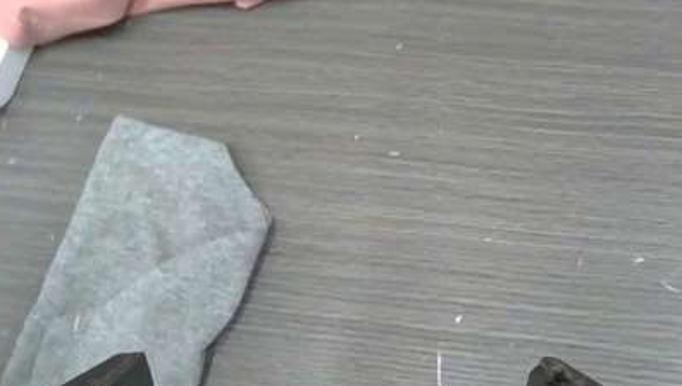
Q1. Distance of the surface at (x=643, y=140) from the lens, in cm? Number only.
A1. 36.5

Q2. I'm trying to figure out if the surface at (x=161, y=4) or the surface at (x=130, y=316) is closer to the camera. Which?
A2. surface at (x=130, y=316)

Q3. How far does the camera sit from the surface at (x=574, y=97), in cm? Number only.
A3. 38.0

Q4. What is the depth value of the surface at (x=100, y=164), in cm? Number only.
A4. 38.6

Q5. Checking: how far is the surface at (x=100, y=288) from the surface at (x=161, y=4), in cm? Number only.
A5. 16.3

